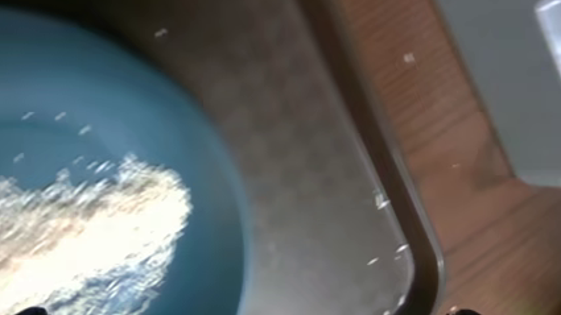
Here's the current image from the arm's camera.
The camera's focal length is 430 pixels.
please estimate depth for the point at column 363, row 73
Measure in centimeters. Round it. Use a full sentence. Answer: In this image, the depth of the point at column 363, row 73 is roughly 26 cm.
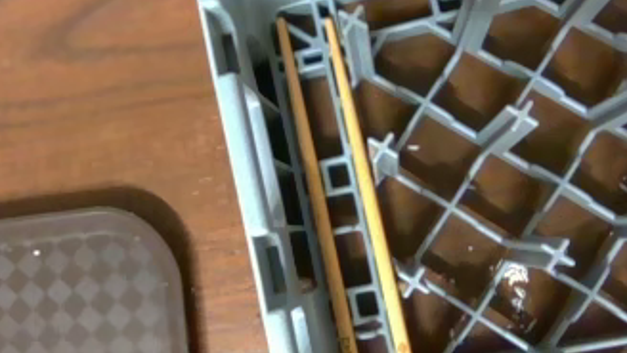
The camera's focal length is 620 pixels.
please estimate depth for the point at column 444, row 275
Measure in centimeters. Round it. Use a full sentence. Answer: In this image, the depth of the point at column 444, row 275 is roughly 32 cm.
